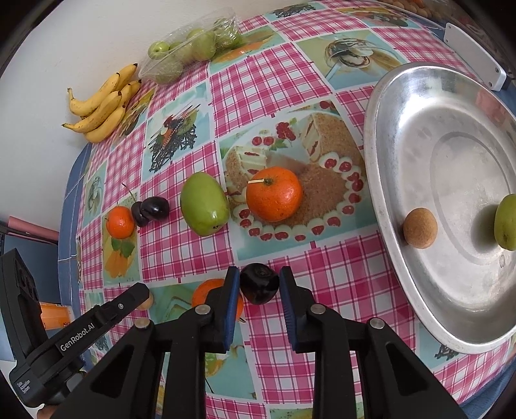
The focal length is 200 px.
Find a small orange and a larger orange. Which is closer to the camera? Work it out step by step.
Small orange: at (120, 222), depth ≈ 18.8 cm
Larger orange: at (274, 193), depth ≈ 11.7 cm
Comparison: 11.7 < 18.8
Closer: larger orange
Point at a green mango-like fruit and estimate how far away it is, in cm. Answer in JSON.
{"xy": [203, 205], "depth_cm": 13.4}
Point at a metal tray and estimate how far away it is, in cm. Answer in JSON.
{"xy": [403, 97], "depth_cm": 10.2}
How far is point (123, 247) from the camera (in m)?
0.22
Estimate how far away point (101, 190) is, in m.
0.28
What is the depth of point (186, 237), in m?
0.17
